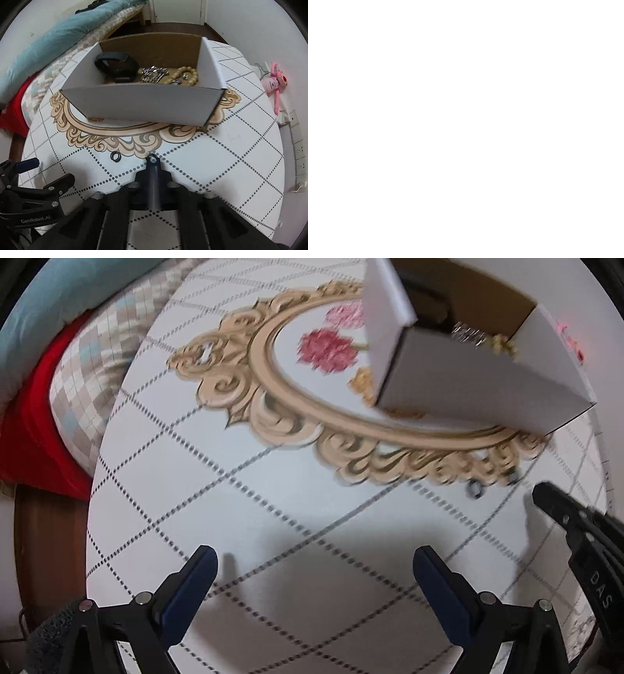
Which would the camera see as farther away: the black watch at (115, 65) or the white cardboard box at (142, 104)?
The black watch

Which would the camera see as farther away: pixel (149, 91) or the patterned round table at (231, 154)?
The patterned round table at (231, 154)

Which would the camera see as farther away: pixel (135, 197) or pixel (122, 33)?
Pixel (122, 33)

Which would the camera see as farther away: pixel (92, 44) or pixel (96, 51)?
Pixel (92, 44)

does pixel (242, 84) sit further than 7 cm away from the lens
Yes

Does pixel (114, 140) sit beyond the 30 cm mark from the camera?
No

